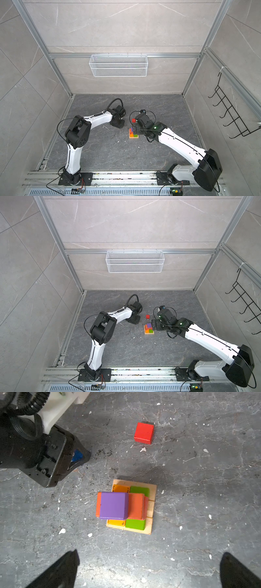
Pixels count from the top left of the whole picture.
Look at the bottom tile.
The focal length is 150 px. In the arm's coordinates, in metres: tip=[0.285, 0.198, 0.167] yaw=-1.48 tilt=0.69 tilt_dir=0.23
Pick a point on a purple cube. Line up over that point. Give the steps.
Purple cube: pixel (113, 505)
Going straight down, the gripper lands at: (157, 527)
Offset right in the picture ≈ -0.046 m
Offset up in the picture ≈ 0.032 m
Picture right, in the arm's axes = (cos(yaw), sin(yaw)) = (cos(-1.48), sin(-1.48)) = (0.091, -0.996)
Picture up, in the arm's axes = (-sin(yaw), cos(yaw)) = (0.996, 0.091)
Move = offset right · picture right + offset up · picture up = -0.046 · (0.091, -0.996) + 0.032 · (0.996, 0.091) = (0.028, 0.049) m
New position = tip + move = (0.285, 0.198) + (0.028, 0.049) = (0.313, 0.247) m
Distance to move = √(0.028² + 0.049²) = 0.056 m
Lined up to begin with (within 0.02 m)? 0.056 ≥ 0.02, so no
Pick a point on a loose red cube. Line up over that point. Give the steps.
Loose red cube: pixel (144, 432)
Going straight down, the gripper lands at: (157, 527)
Offset right in the picture ≈ -0.020 m
Offset up in the picture ≈ 0.151 m
Picture right, in the arm's axes = (cos(yaw), sin(yaw)) = (cos(-1.48), sin(-1.48)) = (0.091, -0.996)
Picture up, in the arm's axes = (-sin(yaw), cos(yaw)) = (0.996, 0.091)
Move = offset right · picture right + offset up · picture up = -0.020 · (0.091, -0.996) + 0.151 · (0.996, 0.091) = (0.149, 0.034) m
New position = tip + move = (0.285, 0.198) + (0.149, 0.034) = (0.434, 0.232) m
Distance to move = √(0.149² + 0.034²) = 0.153 m
Lined up to begin with (within 0.02 m)? 0.153 ≥ 0.02, so no
